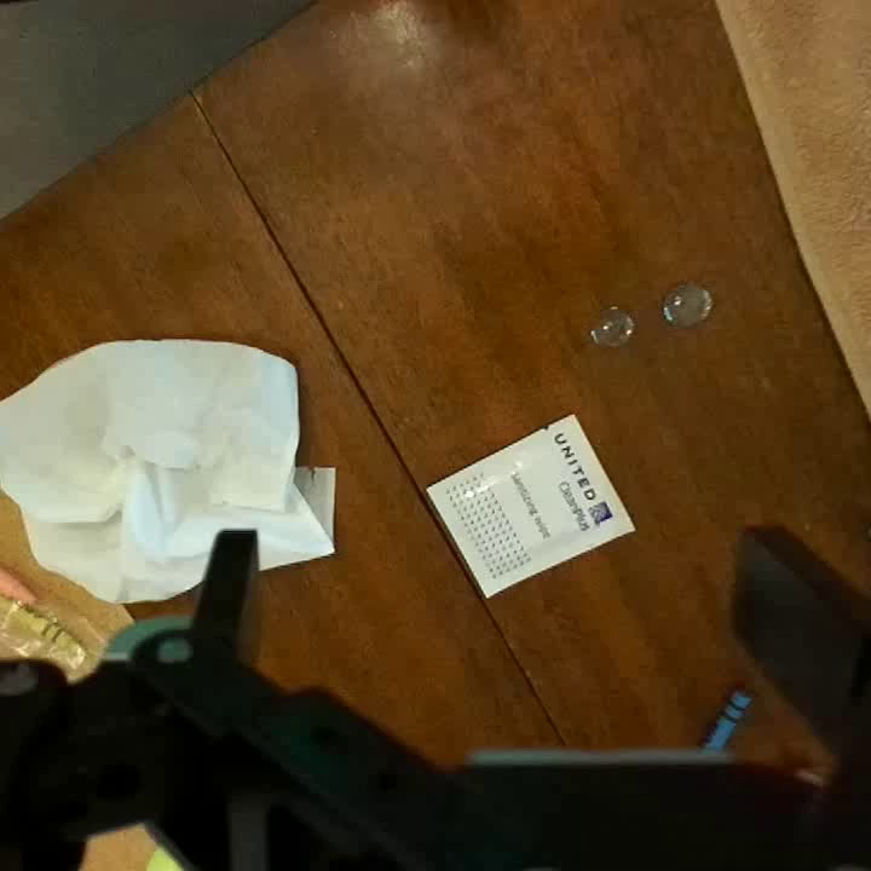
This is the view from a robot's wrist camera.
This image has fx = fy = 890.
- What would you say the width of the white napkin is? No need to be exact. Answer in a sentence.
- The real width of the white napkin is roughly 15 cm.
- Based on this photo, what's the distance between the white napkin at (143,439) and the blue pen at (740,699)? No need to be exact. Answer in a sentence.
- Between the white napkin at (143,439) and the blue pen at (740,699), the distance is 31 cm.
